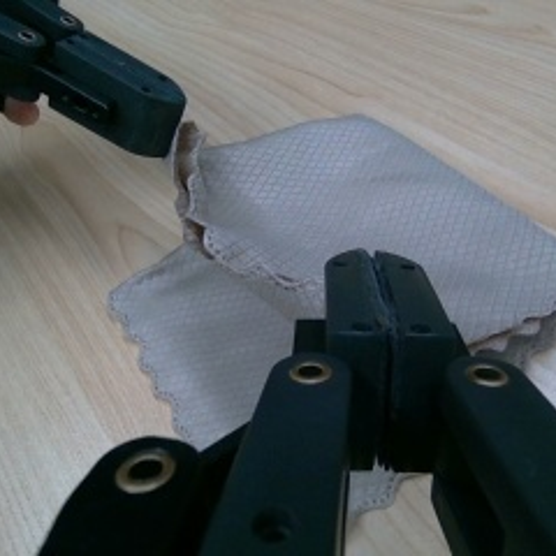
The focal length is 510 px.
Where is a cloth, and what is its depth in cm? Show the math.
Pixel: (327, 188)
Edges: (113, 306), (503, 206)
Span in the image = sqrt((503 - 113)^2 + (306 - 206)^2) = 403 px
Physical span ≈ 15.1 cm
Distance = focal length * physical span / span in the image = 510 * 15.1 / 403 = 19.1 cm
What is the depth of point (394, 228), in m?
0.18
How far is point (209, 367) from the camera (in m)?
0.17
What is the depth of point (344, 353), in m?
0.08
